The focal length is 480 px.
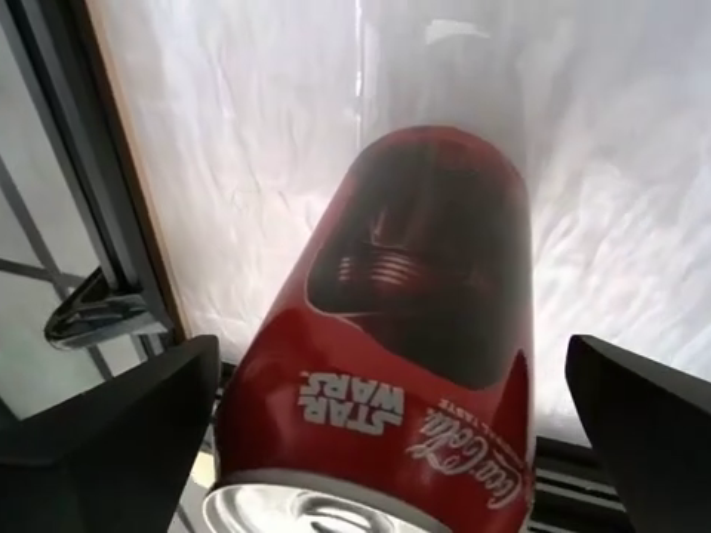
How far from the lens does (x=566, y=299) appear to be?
191mm

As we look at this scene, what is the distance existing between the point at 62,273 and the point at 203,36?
1.75 metres

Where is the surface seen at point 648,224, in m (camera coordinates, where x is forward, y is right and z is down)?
(0.163, 0.099, -0.014)

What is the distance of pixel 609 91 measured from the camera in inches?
5.54

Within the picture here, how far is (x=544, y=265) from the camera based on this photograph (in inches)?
7.24

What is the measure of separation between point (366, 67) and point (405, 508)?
0.426ft

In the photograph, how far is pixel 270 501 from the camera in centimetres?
7.9

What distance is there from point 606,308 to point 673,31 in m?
0.10

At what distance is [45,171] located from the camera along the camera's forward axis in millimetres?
1331

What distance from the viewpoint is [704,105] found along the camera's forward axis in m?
0.14

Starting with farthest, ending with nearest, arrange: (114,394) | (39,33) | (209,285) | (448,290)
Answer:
(209,285), (39,33), (448,290), (114,394)

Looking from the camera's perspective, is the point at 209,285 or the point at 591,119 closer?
the point at 591,119

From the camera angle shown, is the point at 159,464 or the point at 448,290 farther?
the point at 448,290

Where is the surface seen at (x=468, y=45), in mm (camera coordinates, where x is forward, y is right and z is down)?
(142, 33, -65)

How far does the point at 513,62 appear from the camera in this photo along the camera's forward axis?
0.14m

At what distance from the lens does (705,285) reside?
0.17 metres

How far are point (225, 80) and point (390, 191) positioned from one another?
0.266 ft

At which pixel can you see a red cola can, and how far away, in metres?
[416,282], 0.102 metres
